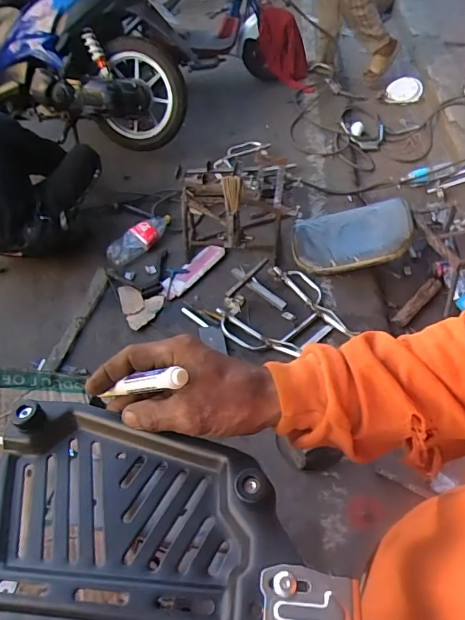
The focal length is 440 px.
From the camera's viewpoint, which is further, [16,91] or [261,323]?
[16,91]

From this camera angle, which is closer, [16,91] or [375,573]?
[375,573]

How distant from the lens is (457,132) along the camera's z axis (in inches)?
97.35

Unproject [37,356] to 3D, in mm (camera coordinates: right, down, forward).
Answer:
(-689, 166, 1568)

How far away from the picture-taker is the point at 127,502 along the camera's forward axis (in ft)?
1.03

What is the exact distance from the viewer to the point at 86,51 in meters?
2.07

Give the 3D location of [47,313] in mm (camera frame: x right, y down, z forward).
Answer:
(-709, 15, 1699)

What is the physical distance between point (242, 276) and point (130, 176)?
0.94 m

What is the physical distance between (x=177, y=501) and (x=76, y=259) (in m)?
1.74

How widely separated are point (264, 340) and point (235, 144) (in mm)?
1291

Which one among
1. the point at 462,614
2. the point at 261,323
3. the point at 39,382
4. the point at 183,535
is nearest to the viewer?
the point at 462,614

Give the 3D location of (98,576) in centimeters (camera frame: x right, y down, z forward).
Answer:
(-8.5, 16.8, 28.0)

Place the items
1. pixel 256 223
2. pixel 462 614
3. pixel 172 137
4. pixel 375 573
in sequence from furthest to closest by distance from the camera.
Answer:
1. pixel 172 137
2. pixel 256 223
3. pixel 375 573
4. pixel 462 614

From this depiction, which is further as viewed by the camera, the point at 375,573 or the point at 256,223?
the point at 256,223

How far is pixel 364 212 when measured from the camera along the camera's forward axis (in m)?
1.85

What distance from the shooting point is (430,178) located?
227.2 cm

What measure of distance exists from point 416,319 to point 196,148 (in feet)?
4.62

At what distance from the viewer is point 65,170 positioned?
1733mm

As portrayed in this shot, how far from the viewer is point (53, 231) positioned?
1.74 m

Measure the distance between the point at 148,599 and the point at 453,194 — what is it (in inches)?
95.78

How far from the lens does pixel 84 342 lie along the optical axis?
1.61m

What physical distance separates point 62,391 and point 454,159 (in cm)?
253.8

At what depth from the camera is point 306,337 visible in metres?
1.63
